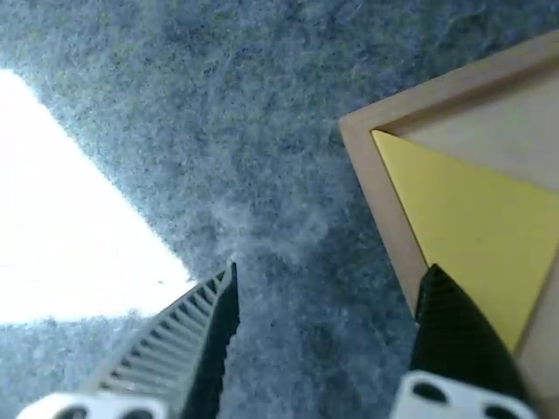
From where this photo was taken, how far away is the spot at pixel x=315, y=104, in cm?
Seen from the camera, the spot at pixel x=315, y=104 lies at a depth of 16.4 centimeters.

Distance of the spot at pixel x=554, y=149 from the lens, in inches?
The distance between the lens and the spot at pixel x=554, y=149 is 5.3 inches.

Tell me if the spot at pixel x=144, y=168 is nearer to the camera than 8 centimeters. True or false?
False

